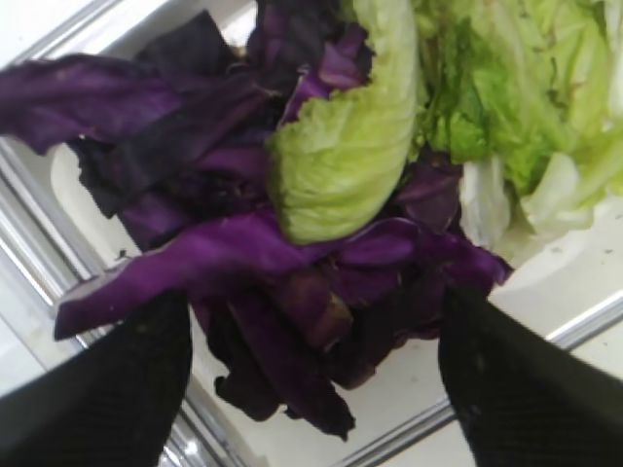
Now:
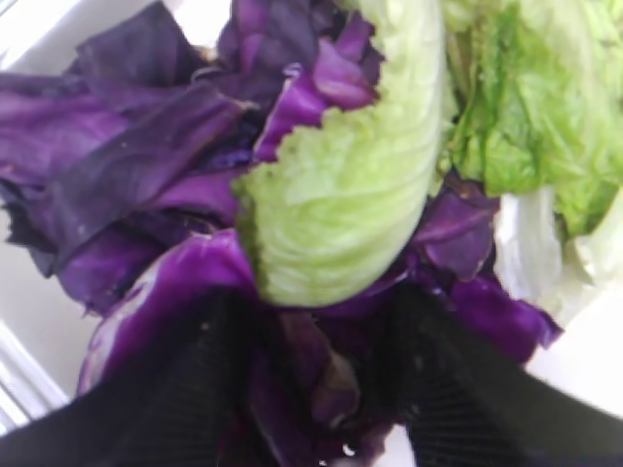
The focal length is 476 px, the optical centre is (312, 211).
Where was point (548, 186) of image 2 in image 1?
[497, 155]
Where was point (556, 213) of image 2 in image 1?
[506, 179]
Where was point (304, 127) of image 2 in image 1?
[315, 98]
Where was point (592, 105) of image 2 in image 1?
[526, 93]
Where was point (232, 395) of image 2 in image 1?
moved
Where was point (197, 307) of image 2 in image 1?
moved
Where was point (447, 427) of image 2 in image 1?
on the gripper
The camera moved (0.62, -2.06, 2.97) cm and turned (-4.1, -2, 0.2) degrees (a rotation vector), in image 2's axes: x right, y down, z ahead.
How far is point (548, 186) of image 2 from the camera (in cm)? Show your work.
Same point in image 1: (497, 155)
Lens distortion: small
With the camera's turn undone = (497, 155) rotated by (4.1, 2, -0.2) degrees = (518, 118)
Parallax in y = 118 - 186 = -68 px
Pixels from centre = 118 - 211 = -93 px
Depth = (focal length × move down - pixels from centre × move ahead) / parallax = (476 × (-2.06) - (-93) × 2.97) / (-68) = (-980.56 - (-276.21)) / (-68) = -704.35 / (-68) = 10.4 cm
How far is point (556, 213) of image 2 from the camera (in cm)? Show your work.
Same point in image 1: (506, 179)
Lens distortion: small
With the camera's turn undone = (506, 179) rotated by (4.1, 2, -0.2) degrees = (527, 143)
Parallax in y = 143 - 213 = -70 px
Pixels from centre = 143 - 211 = -68 px
Depth = (focal length × move down - pixels from centre × move ahead) / parallax = (476 × (-2.06) - (-68) × 2.97) / (-70) = (-980.56 - (-201.96)) / (-70) = -778.6 / (-70) = 11.1 cm
